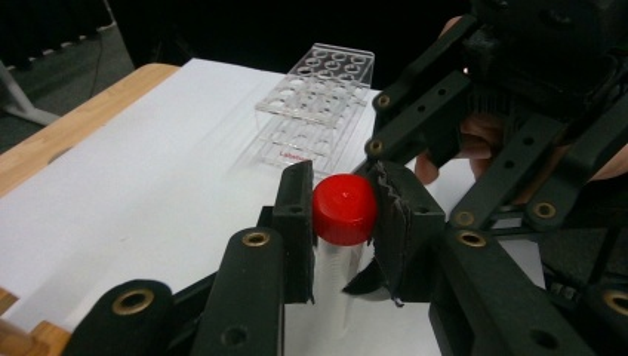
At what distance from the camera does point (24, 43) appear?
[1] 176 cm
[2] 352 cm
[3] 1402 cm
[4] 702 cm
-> [1] 176 cm
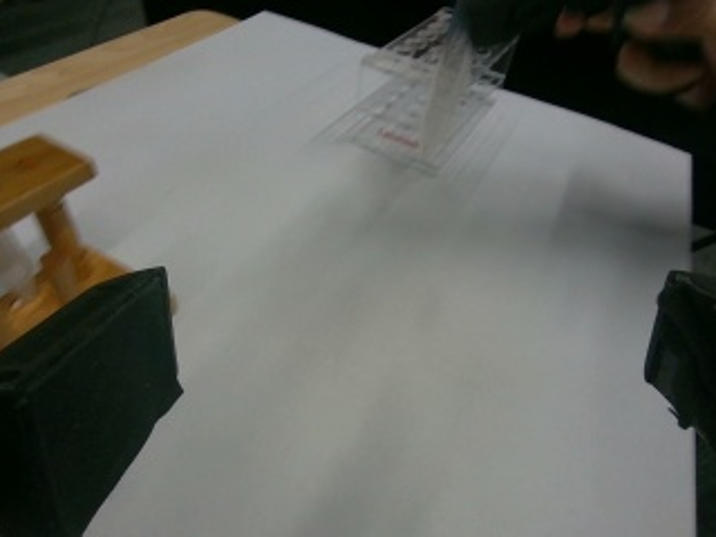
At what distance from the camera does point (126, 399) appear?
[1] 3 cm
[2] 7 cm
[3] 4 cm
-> [2] 7 cm
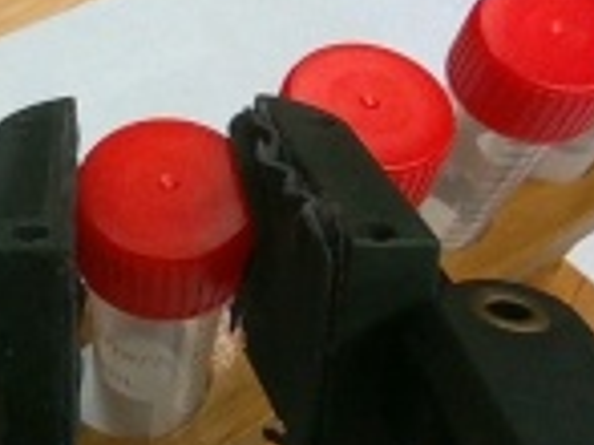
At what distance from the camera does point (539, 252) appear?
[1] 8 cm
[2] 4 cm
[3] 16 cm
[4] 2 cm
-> [3] 16 cm
